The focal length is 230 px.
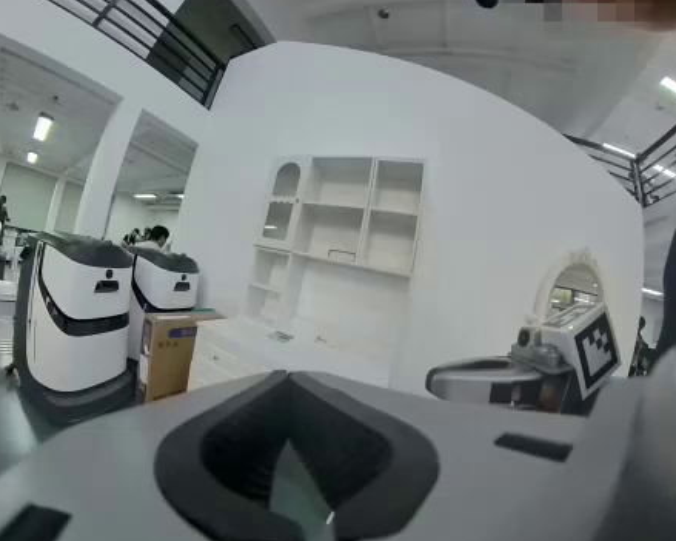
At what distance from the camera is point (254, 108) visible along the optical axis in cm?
194.7

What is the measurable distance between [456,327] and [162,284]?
1.960m

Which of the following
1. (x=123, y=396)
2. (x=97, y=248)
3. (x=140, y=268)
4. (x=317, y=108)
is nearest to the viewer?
(x=97, y=248)

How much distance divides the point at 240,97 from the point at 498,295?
2.937m

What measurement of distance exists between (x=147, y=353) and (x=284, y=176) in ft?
4.883

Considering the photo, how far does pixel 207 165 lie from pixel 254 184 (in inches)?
30.86

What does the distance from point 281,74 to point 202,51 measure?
51.69 inches

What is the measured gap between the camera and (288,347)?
1.175 metres

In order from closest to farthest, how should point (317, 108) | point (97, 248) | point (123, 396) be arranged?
point (97, 248) → point (123, 396) → point (317, 108)

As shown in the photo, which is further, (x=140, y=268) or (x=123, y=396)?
(x=140, y=268)

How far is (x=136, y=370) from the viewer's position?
1.187m

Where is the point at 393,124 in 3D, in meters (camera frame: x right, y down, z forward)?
(0.445, -1.066, 1.563)

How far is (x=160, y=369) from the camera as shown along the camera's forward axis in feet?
3.770

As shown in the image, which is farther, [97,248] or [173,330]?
[173,330]

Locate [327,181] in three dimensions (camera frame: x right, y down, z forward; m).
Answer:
(-0.066, -0.663, 1.660)

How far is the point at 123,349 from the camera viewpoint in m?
1.057

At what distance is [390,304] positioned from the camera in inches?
57.36

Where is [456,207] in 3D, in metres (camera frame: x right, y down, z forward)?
(0.757, -0.387, 1.414)

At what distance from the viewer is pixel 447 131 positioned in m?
1.462

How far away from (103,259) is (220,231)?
109.1cm

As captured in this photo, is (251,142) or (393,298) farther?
(251,142)

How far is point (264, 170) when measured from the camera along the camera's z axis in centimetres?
182.0

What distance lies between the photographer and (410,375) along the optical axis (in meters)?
1.374
